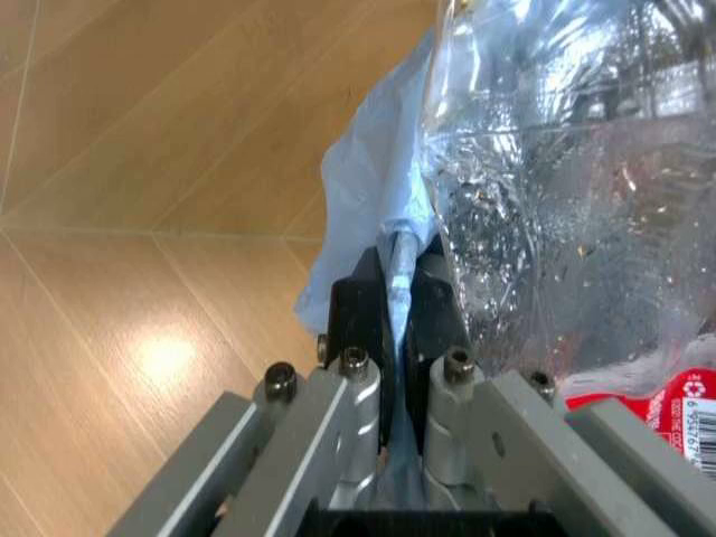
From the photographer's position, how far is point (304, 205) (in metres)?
0.593

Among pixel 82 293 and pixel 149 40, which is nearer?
pixel 82 293

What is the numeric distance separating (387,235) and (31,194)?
63.1cm

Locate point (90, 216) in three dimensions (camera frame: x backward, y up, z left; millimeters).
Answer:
(-523, 61, 388)

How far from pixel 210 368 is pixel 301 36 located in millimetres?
461

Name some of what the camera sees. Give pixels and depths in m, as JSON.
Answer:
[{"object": "pale blue bag liner", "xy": [369, 213], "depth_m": 0.124}]

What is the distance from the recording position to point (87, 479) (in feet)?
1.526

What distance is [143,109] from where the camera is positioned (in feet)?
1.866

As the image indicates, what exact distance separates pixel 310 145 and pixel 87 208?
342 mm

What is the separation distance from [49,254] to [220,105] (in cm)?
29.6

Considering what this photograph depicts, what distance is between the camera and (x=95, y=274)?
51.0 centimetres

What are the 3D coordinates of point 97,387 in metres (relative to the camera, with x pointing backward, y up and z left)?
(-0.485, -0.118, 0.349)

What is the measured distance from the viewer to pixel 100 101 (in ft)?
1.829

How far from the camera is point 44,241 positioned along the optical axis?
0.505 metres

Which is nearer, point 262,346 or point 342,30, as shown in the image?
point 262,346

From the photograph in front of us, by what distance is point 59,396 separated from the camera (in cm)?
47.5

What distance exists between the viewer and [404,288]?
0.308ft
